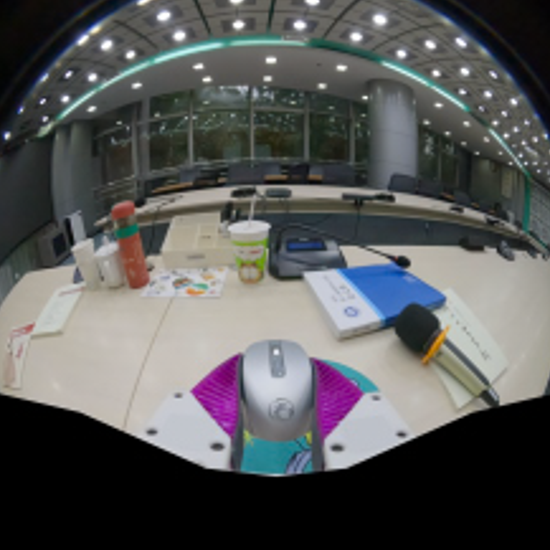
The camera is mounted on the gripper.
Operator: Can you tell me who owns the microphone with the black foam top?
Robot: No, I can't tell from the photo.
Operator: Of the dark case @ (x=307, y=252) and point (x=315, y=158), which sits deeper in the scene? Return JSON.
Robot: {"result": "point (x=315, y=158)"}
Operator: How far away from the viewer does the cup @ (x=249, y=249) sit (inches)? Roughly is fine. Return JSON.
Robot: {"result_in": 18}
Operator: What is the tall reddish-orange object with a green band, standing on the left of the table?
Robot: It looks like a bottle.
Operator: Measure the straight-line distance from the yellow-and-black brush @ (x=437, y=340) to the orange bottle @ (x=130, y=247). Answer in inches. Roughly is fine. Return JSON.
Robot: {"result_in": 26}
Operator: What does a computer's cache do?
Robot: It keeps frequently used data close at hand so that it can be reached more quickly.
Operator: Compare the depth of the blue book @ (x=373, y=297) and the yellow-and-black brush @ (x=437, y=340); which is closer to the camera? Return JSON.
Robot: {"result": "yellow-and-black brush"}
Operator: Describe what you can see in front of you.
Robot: I see a pale table in a large meeting room, with a bottle, cups, papers, a blue and white book or box, and microphones on it, and a gripper in the foreground.
